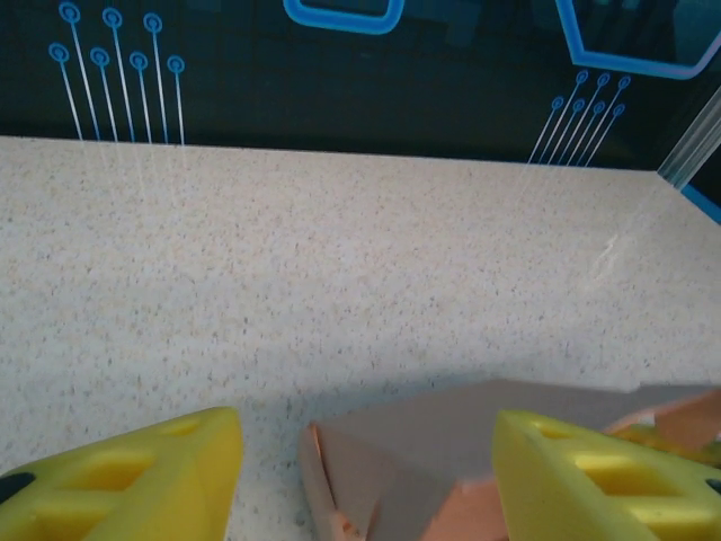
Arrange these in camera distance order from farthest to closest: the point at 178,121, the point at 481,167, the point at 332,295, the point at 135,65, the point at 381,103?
the point at 481,167 > the point at 381,103 > the point at 178,121 > the point at 135,65 > the point at 332,295

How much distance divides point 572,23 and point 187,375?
594 mm

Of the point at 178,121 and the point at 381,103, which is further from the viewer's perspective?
the point at 381,103

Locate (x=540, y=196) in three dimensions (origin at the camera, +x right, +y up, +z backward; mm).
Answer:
(243, 99, -590)

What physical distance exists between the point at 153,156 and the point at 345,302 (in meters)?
0.288

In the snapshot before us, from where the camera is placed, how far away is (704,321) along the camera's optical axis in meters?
0.464

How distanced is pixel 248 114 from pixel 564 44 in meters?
0.414

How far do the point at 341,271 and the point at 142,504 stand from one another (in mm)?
361

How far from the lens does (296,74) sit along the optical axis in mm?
514

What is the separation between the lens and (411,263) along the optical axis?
44.3 centimetres

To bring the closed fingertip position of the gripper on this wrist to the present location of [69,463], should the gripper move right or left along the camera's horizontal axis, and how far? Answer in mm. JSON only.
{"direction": "left", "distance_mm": 46}

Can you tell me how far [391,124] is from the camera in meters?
0.586

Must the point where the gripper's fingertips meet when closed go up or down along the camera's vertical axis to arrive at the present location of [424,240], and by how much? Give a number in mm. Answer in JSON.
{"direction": "up", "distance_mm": 66}

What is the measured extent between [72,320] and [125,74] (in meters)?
0.293

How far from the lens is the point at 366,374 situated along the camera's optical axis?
33.9cm

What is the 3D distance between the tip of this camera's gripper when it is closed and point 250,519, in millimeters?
205

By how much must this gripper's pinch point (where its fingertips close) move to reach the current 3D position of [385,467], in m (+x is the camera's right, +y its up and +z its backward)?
(0.009, -0.045, -0.083)

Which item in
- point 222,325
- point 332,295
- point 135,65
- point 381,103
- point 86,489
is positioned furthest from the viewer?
point 381,103

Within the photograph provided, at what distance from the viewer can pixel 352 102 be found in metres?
0.552

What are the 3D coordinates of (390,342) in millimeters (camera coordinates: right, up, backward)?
(25, -60, -366)

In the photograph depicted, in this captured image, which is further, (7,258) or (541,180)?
(541,180)

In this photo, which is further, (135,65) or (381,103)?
(381,103)

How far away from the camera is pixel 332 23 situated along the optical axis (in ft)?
1.587

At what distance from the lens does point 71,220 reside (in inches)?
15.60

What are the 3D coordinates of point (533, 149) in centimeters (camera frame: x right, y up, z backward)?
(26.4, 18.4, -66.6)

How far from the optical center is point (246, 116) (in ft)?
1.752

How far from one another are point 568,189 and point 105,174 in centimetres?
58.5
